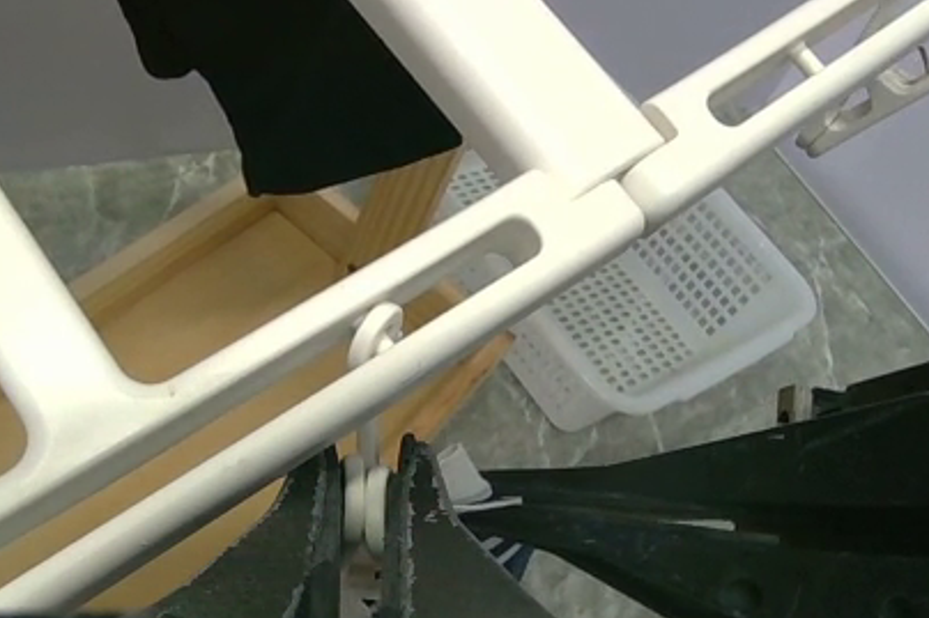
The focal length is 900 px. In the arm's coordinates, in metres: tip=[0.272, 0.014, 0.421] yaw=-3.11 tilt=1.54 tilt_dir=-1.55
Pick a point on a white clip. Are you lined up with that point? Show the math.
White clip: pixel (366, 474)
Where the gripper would land if lowered vertically: (381, 461)
Error right in the picture ≈ -0.006 m
Error up in the picture ≈ -0.012 m
Picture right, in the arm's axes = (cos(yaw), sin(yaw)) = (cos(-3.11), sin(-3.11)) = (-1.000, -0.032)
Picture up, in the arm's axes = (-sin(yaw), cos(yaw)) = (0.032, -1.000)
Move = error right × picture right + error up × picture up = -0.006 × (-1.000, -0.032) + (-0.012) × (0.032, -1.000) = (0.006, 0.012) m
Goal = tip + move = (0.272, 0.014) + (0.006, 0.012) = (0.278, 0.026) m
Length of the move = √(0.006² + 0.012²) = 0.013 m
Lined up (within 0.02 m)? 0.013 < 0.02, so yes
